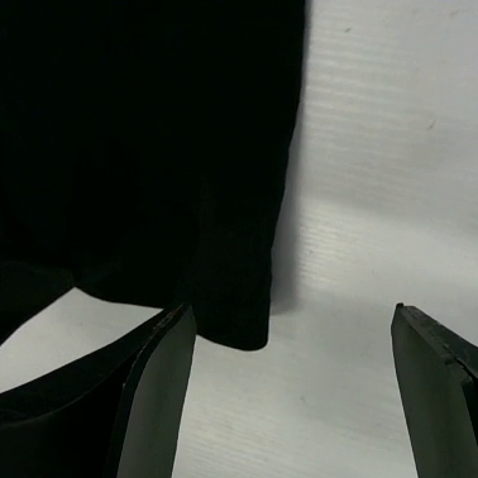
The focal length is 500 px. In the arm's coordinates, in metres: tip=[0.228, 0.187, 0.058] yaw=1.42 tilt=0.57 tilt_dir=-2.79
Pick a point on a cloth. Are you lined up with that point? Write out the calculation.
Cloth: pixel (96, 96)
Where the gripper would land: (334, 249)
Offset right in the image ~ -0.102 m
Offset up in the image ~ 0.058 m
Image right, in the arm's axes = (cos(yaw), sin(yaw)) = (cos(1.42), sin(1.42)) = (0.150, 0.989)
Image up, in the arm's axes = (-sin(yaw), cos(yaw)) = (-0.989, 0.150)
Move = offset right * image right + offset up * image up = -0.102 * (0.150, 0.989) + 0.058 * (-0.989, 0.150) = (-0.073, -0.092) m
Target = tip + move = (0.228, 0.187) + (-0.073, -0.092) = (0.155, 0.095) m
Length of the move = sqrt((-0.073)**2 + (-0.092)**2) = 0.117 m
Lined up (within 0.02 m)? 0.117 >= 0.02, so no
